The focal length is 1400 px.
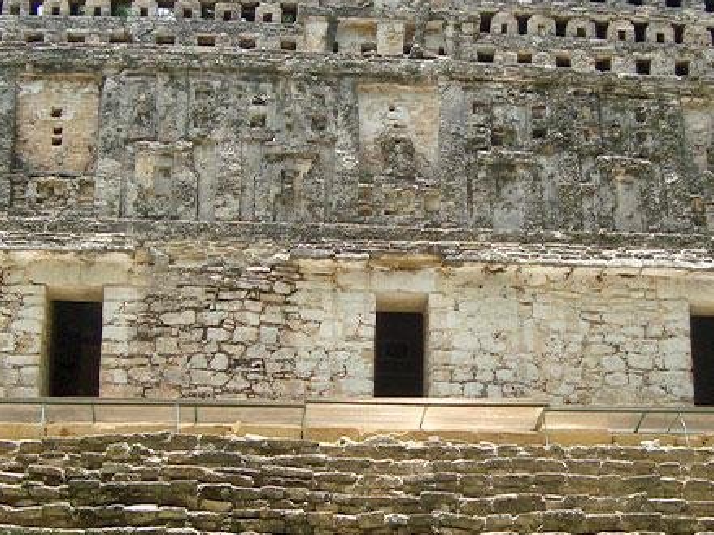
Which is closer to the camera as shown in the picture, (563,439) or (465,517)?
(465,517)

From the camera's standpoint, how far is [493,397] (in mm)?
19222

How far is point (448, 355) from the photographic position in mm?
19385

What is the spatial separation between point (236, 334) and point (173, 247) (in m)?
1.57

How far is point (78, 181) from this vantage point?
20755 millimetres

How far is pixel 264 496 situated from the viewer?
540 inches

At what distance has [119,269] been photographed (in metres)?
19.7

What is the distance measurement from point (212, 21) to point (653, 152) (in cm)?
734

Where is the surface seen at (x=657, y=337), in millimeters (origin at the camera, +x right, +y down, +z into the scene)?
(4271, 992, 19830)

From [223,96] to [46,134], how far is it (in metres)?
2.72

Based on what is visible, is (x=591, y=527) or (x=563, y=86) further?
(x=563, y=86)

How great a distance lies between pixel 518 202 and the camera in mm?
20986

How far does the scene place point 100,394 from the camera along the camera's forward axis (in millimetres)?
19124

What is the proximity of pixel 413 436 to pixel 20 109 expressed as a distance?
874 cm

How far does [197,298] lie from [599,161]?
6.53 meters

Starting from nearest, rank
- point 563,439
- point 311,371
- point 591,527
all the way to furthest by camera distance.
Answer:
point 591,527, point 563,439, point 311,371

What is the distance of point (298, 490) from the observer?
13.9 meters

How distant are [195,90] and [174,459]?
839 centimetres

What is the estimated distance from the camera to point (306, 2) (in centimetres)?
2289

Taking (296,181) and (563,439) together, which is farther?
(296,181)

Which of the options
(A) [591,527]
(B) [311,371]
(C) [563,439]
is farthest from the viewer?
(B) [311,371]

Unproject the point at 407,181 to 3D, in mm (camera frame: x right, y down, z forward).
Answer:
(758, -1296, 21035)

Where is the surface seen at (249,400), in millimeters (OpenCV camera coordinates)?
(-1439, 1789, 18891)
